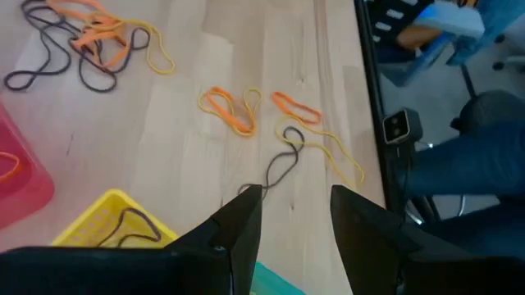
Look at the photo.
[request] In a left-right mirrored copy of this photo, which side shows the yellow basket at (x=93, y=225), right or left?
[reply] right
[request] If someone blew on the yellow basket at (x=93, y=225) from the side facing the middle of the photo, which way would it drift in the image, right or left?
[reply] left
